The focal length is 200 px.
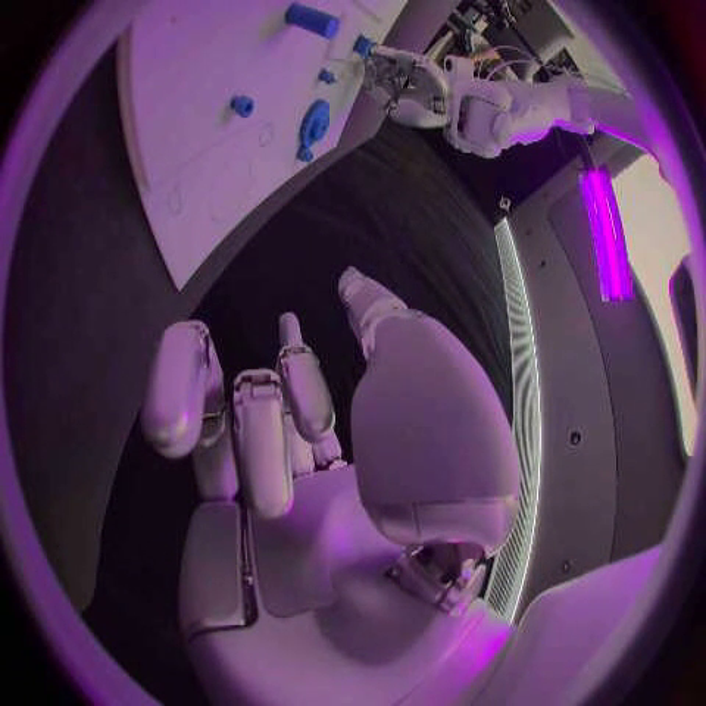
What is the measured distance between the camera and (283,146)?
198 mm

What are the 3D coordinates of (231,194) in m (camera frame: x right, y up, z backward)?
(-0.127, 0.139, -0.170)

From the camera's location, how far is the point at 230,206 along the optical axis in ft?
0.589

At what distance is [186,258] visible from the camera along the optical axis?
0.502 ft

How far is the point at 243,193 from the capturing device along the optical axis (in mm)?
188

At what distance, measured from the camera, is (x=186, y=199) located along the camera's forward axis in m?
0.114

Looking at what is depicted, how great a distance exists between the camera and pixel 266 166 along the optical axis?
0.197 metres

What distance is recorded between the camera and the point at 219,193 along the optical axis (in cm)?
15.1

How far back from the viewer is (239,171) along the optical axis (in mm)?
157

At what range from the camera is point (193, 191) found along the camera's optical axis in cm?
11.7
